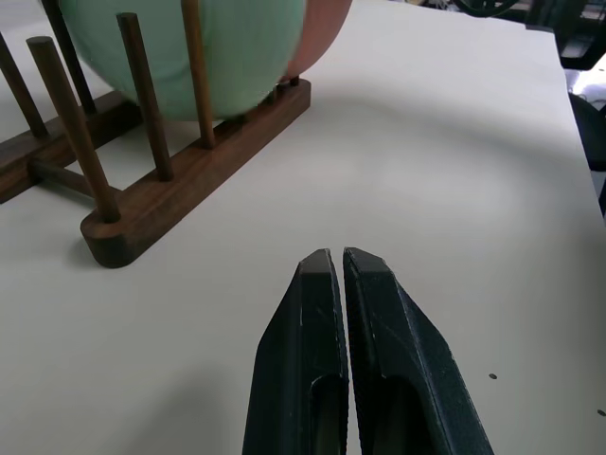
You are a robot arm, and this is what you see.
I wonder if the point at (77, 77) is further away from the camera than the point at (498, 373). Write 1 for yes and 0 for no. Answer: 1
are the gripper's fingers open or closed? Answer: they're pretty much closed, with just a thin gap between them.
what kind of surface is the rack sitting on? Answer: it's on a smooth white tabletop.
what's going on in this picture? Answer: a dark gripper points out over a white tabletop, with a brown wooden rack holding a pale green dish and a pinkish one at the upper left.
